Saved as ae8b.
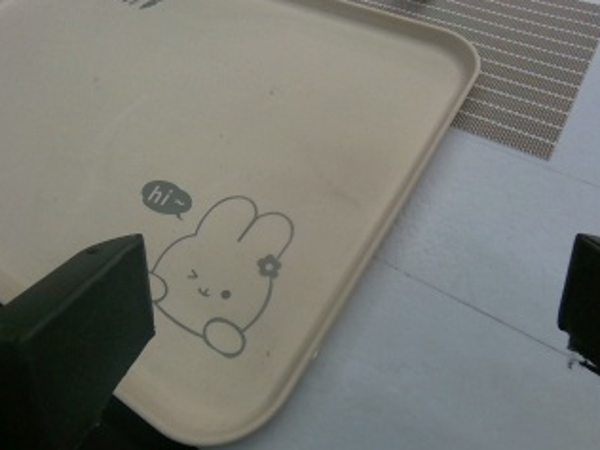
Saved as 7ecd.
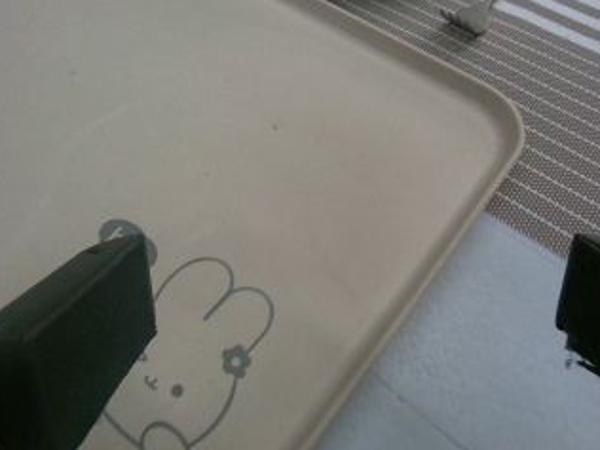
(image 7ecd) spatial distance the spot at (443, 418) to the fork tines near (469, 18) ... 0.244 meters
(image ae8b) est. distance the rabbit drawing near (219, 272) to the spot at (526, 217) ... 0.153 meters
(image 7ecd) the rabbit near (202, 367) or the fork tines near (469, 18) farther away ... The fork tines
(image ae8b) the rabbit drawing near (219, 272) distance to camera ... 0.200 meters
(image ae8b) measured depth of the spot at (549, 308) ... 0.176 meters
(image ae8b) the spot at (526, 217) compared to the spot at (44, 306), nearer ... The spot at (44, 306)
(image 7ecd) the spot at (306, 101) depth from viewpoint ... 0.227 meters
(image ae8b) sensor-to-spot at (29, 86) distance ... 0.288 meters
